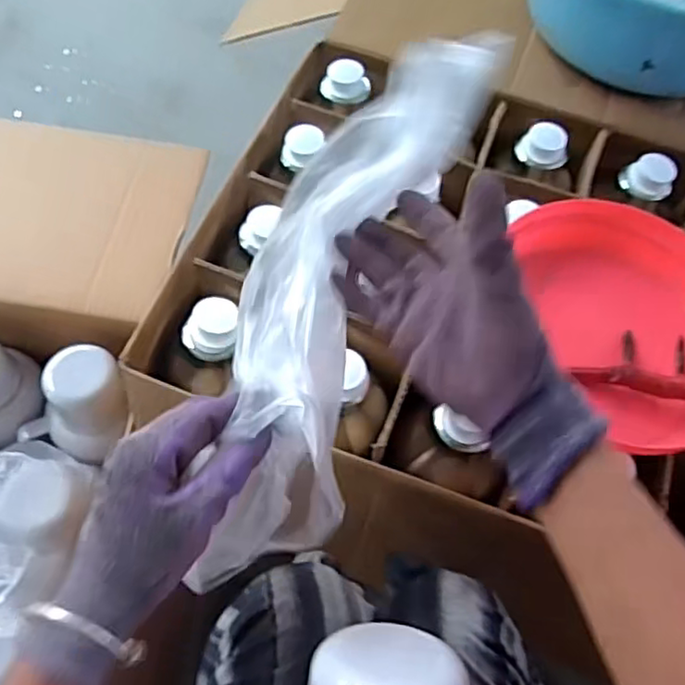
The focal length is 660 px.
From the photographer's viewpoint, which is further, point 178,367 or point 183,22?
point 183,22

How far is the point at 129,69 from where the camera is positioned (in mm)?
1350

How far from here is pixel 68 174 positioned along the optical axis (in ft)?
2.639

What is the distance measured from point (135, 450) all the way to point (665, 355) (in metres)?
0.441

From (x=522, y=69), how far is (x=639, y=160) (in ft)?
0.578

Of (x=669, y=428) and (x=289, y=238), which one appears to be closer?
(x=289, y=238)

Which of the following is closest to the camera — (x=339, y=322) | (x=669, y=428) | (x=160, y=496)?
(x=160, y=496)

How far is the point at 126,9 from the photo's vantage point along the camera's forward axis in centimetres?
141.7

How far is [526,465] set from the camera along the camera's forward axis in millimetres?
343

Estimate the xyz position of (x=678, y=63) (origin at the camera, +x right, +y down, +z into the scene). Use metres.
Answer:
(0.356, -0.296, 0.703)

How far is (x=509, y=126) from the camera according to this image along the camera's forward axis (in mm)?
750

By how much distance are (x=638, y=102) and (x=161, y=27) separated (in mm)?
1033

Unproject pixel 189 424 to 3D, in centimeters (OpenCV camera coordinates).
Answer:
(-7.9, 4.2, 34.3)

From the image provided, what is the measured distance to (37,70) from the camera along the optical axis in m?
1.330

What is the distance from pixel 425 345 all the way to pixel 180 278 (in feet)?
1.029

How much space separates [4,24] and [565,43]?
1.171m

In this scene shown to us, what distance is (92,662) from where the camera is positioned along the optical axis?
1.013ft

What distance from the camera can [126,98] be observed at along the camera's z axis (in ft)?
4.334

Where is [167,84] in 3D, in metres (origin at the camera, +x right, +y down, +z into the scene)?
(-0.352, -0.518, 1.330)

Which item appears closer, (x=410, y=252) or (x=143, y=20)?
(x=410, y=252)

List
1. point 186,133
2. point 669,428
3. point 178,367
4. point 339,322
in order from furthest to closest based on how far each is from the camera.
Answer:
point 186,133
point 178,367
point 669,428
point 339,322

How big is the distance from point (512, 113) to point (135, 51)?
942 mm

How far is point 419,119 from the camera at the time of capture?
1.422 ft
